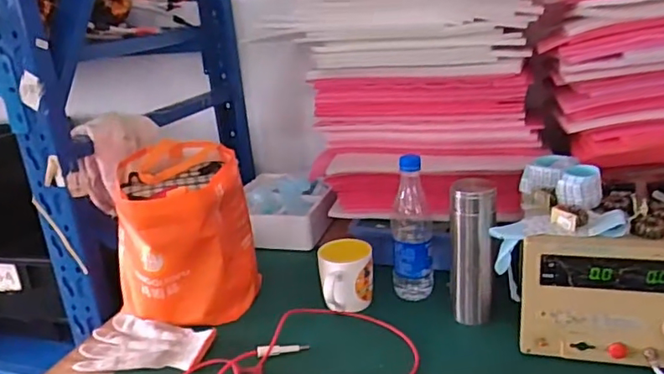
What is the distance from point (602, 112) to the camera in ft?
2.71

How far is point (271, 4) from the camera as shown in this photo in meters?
1.18

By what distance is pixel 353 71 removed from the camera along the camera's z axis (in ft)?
3.24

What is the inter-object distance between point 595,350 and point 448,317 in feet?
0.68

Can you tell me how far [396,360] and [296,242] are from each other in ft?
1.17

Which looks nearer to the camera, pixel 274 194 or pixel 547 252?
pixel 547 252

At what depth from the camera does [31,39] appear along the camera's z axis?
0.76 meters

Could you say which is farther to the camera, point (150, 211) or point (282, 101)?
point (282, 101)

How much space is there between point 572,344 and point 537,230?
0.15 m

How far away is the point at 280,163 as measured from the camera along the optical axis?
1.37m

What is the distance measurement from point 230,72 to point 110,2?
1.052 ft

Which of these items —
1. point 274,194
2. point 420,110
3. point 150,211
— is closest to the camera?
point 150,211

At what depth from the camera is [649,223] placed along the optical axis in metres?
0.65

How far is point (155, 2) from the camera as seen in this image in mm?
1209

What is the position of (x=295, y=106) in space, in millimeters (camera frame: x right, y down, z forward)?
(-88, -193, 1305)

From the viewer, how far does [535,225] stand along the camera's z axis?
0.70 m

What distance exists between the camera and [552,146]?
93.9 centimetres

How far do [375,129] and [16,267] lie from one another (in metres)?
0.69

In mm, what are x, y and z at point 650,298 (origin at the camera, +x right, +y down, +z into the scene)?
(370, 129, 629)

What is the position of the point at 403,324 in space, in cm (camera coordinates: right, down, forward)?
(11.1, 21.1, 83.5)

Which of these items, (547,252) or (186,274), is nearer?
(547,252)

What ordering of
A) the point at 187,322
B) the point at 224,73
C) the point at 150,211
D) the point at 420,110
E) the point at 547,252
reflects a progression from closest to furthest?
the point at 547,252
the point at 150,211
the point at 187,322
the point at 420,110
the point at 224,73

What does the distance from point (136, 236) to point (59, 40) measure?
1.107 ft
